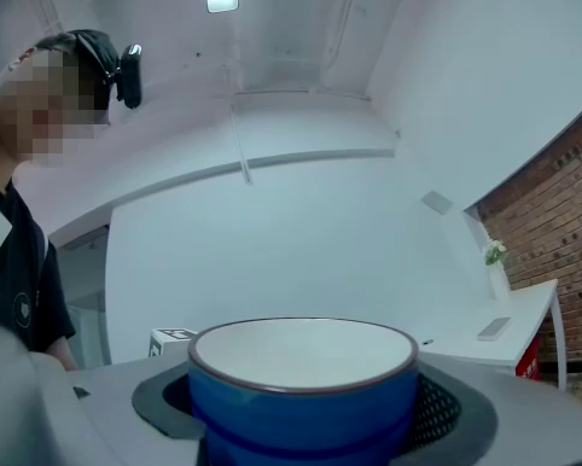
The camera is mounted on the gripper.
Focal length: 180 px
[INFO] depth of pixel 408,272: 93 cm
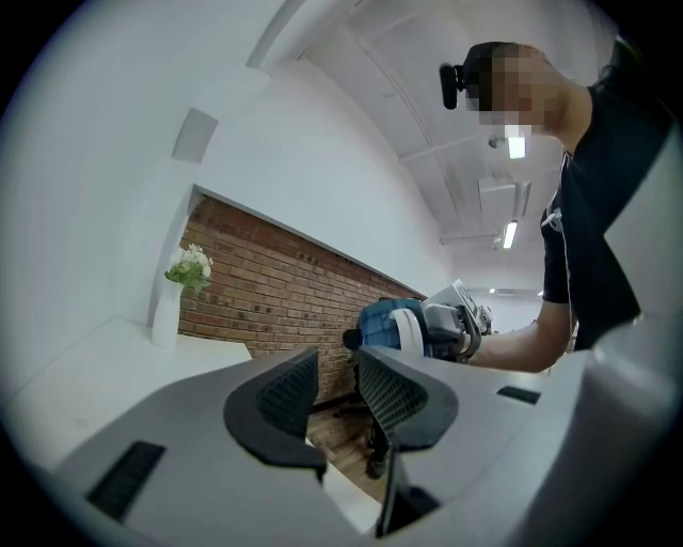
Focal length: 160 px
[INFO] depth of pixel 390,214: 162 cm
